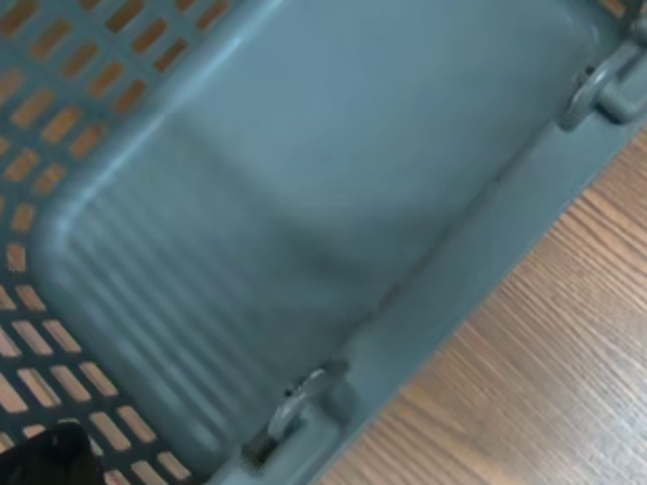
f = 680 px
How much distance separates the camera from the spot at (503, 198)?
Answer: ~5.6 inches.
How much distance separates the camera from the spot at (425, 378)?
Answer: ~16.3 inches.
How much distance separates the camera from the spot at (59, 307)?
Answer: ~18.3 inches.
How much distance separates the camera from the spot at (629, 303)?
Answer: ~15.2 inches.
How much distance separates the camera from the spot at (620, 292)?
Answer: ~15.3 inches.
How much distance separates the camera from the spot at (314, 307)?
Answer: ~16.8 inches.
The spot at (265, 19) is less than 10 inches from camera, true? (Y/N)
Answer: N.
